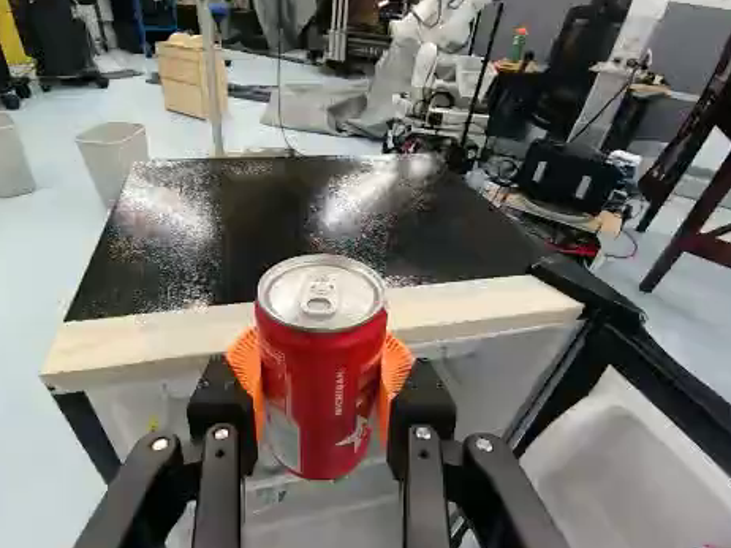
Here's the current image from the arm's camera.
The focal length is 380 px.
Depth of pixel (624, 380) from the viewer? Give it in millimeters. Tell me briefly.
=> Pixel (624, 380) lies at roughly 336 mm from the camera.
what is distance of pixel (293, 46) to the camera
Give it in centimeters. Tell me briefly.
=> Along the camera's viewing axis, pixel (293, 46) is 714.8 cm out.
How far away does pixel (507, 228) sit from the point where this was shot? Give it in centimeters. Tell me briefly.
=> The z-distance from the camera to pixel (507, 228) is 46.9 cm.
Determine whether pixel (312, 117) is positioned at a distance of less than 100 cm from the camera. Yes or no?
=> No
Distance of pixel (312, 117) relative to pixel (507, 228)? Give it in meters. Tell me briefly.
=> The segment joining pixel (507, 228) and pixel (312, 117) has a length of 3.250 m.
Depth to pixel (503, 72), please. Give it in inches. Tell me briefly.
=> From the viewpoint of this photo, pixel (503, 72) is 100.3 in away.
